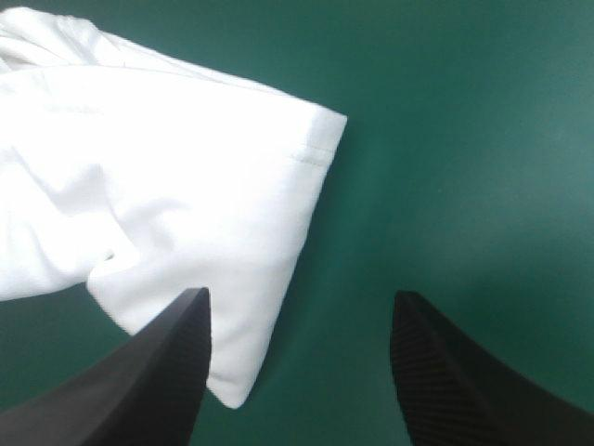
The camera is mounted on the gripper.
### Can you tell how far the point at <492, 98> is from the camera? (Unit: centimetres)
About 18 cm from the camera.

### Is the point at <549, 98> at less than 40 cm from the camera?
Yes

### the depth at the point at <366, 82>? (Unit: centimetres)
It's about 21 cm away.

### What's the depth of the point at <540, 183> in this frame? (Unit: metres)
Maybe 0.17 m.

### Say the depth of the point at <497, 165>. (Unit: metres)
I'd say 0.17 m.

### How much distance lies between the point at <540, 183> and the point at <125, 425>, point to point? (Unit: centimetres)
It's about 16 cm.

